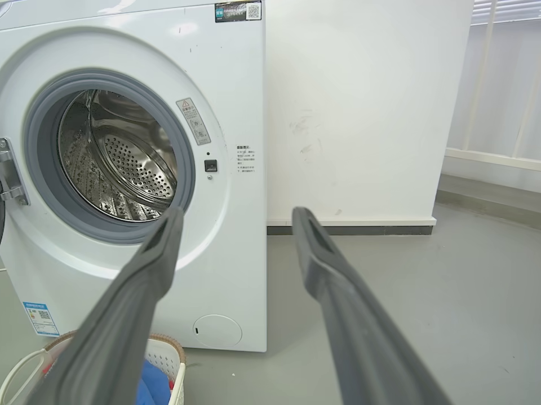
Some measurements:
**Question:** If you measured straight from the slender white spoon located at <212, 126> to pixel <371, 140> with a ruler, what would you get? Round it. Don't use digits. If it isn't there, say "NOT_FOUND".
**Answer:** NOT_FOUND

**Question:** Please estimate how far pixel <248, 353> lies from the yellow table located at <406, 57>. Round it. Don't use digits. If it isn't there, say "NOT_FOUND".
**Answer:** NOT_FOUND

**Question:** what is distance of pixel <492, 346> to the camera
Round it. Don't use digits.
**Answer:** twenty-nine inches

**Question:** Give the pixel coordinates of a white woven laundry basket. If it isn't there, say "NOT_FOUND".
**Answer:** <168, 351>

**Question:** Taking pixel <68, 27> as the reference, how far behind it is pixel <287, 302> in depth? Round it. Don't use digits.
**Answer:** eighteen inches

**Question:** Estimate the camera's range to the washing machine located at <235, 72>. Round it. Don't use digits. If it isn't there, say "NOT_FOUND".
**Answer:** sixteen inches

